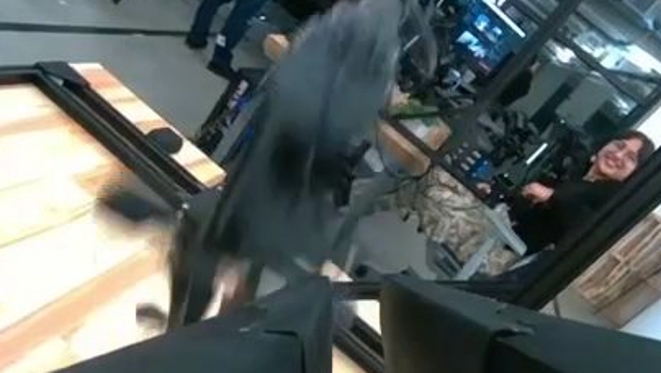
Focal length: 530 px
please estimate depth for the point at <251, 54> About 4.05 metres.
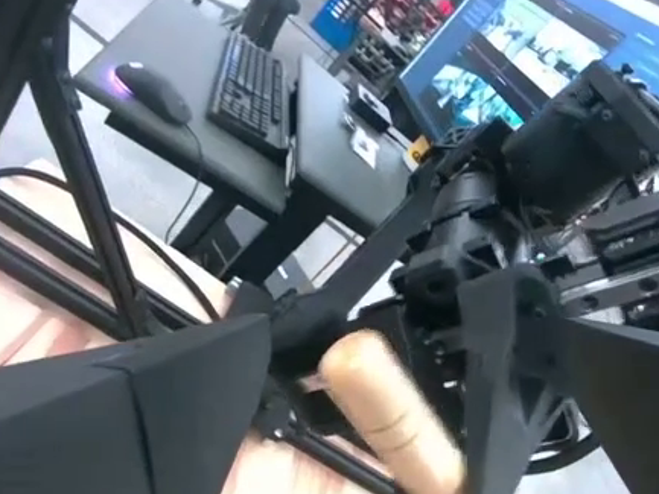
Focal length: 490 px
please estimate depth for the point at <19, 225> About 0.56 metres.
